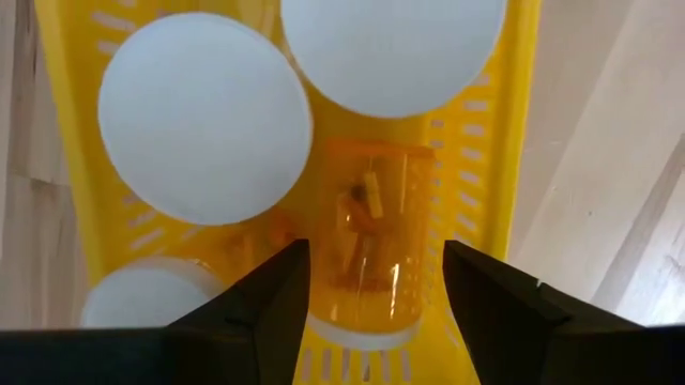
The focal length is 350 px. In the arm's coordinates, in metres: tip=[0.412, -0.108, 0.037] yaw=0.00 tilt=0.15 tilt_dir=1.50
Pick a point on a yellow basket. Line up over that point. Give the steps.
Yellow basket: at (126, 231)
Where the gripper would land: (380, 246)
Offset right in the picture ≈ -0.075 m
Offset up in the picture ≈ 0.009 m
Picture right, in the arm's axes = (cos(yaw), sin(yaw)) = (cos(0.00), sin(0.00)) = (1.000, 0.000)
Picture up, in the arm's axes = (-sin(yaw), cos(yaw)) = (0.000, 1.000)
Move = offset right × picture right + offset up × picture up = -0.075 × (1.000, 0.000) + 0.009 × (0.000, 1.000) = (-0.075, 0.009) m
Target = tip + move = (0.412, -0.108) + (-0.075, 0.009) = (0.337, -0.099) m
Distance to move = √((-0.075)² + 0.009²) = 0.076 m
Lined up before moving (within 0.02 m)? 0.076 ≥ 0.02, so no
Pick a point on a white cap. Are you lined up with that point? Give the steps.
White cap: at (206, 117)
Where the gripper would land: (380, 246)
Offset right in the picture ≈ -0.040 m
Offset up in the picture ≈ 0.041 m
Picture right, in the arm's axes = (cos(yaw), sin(yaw)) = (cos(0.00), sin(0.00)) = (1.000, 0.000)
Picture up, in the arm's axes = (-sin(yaw), cos(yaw)) = (0.000, 1.000)
Move = offset right × picture right + offset up × picture up = -0.040 × (1.000, 0.000) + 0.041 × (0.000, 1.000) = (-0.040, 0.041) m
Target = tip + move = (0.412, -0.108) + (-0.040, 0.041) = (0.372, -0.067) m
Distance to move = √((-0.040)² + 0.041²) = 0.057 m
Lined up (within 0.02 m)? 0.057 ≥ 0.02, so no
